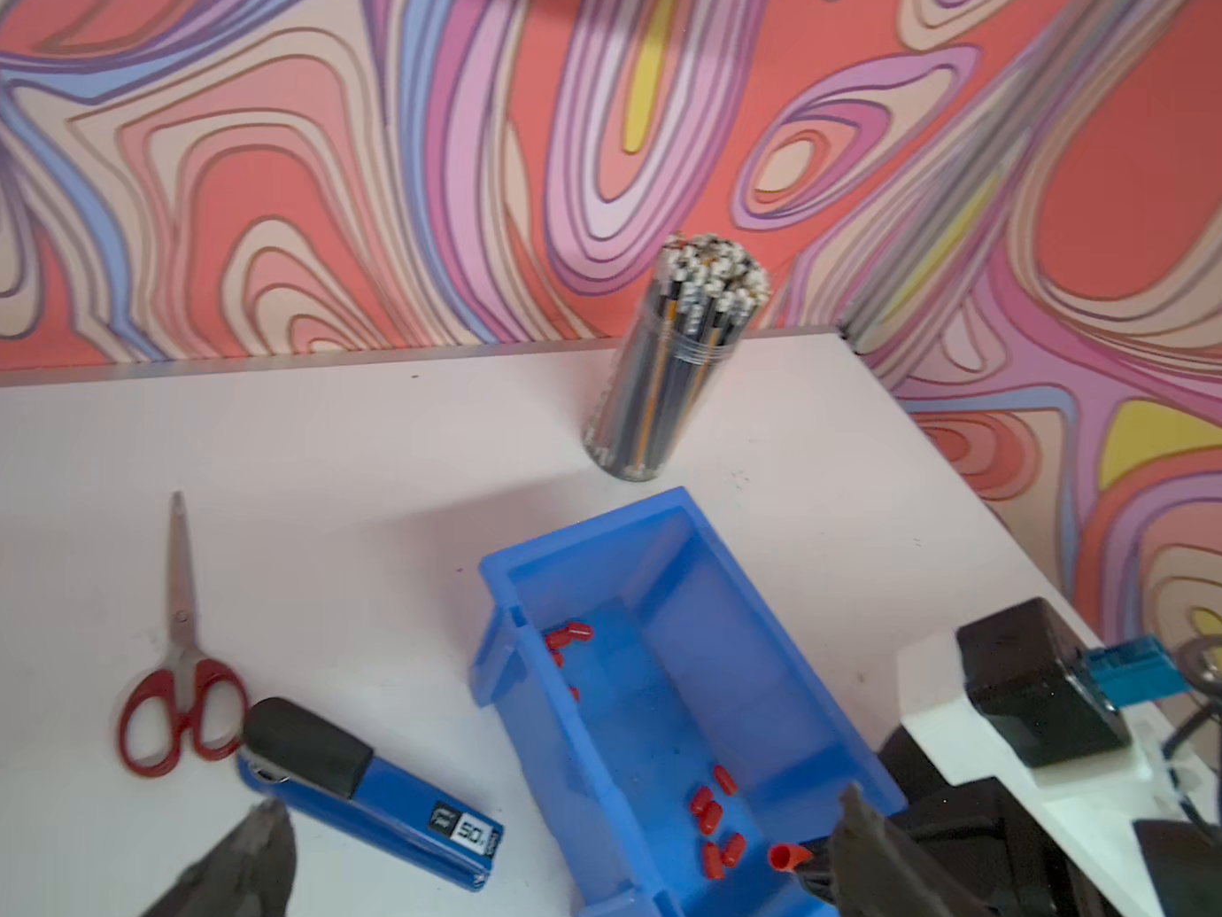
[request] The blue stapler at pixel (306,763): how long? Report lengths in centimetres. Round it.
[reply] 14 cm
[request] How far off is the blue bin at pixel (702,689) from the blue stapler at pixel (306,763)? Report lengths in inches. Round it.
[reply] 10 in
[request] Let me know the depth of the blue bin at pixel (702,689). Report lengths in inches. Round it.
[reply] 16 in
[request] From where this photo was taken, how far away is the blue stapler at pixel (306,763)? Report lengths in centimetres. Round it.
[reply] 29 cm
